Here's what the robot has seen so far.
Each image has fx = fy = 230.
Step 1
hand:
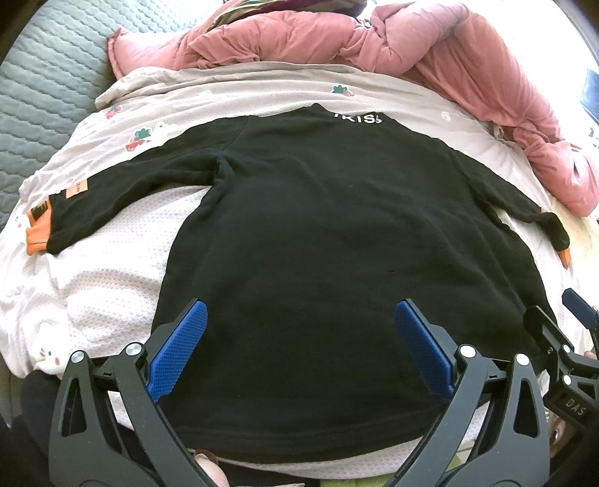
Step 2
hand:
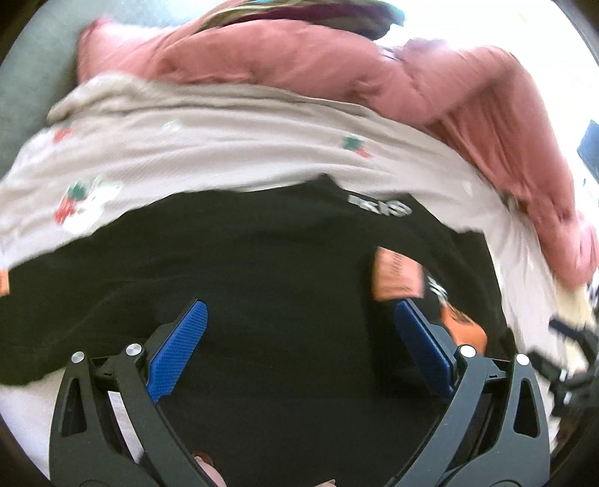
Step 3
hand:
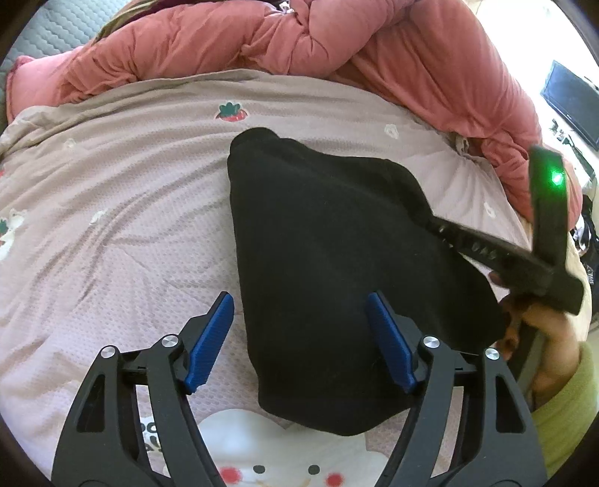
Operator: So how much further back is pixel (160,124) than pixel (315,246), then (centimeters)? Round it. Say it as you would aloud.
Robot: thirteen centimetres
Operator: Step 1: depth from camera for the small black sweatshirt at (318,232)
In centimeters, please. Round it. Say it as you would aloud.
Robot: twenty centimetres
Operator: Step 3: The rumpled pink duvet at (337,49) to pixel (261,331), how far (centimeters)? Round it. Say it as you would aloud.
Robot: forty-six centimetres
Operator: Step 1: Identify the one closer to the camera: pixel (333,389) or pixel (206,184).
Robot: pixel (333,389)
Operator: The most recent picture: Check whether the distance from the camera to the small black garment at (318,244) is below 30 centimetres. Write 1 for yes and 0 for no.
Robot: 1
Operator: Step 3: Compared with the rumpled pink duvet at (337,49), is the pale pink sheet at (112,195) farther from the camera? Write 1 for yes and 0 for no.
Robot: 0
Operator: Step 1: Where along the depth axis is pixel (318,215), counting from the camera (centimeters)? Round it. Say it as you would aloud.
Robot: twenty-one centimetres
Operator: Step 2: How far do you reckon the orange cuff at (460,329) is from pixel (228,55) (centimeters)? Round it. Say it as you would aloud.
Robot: fifty-two centimetres
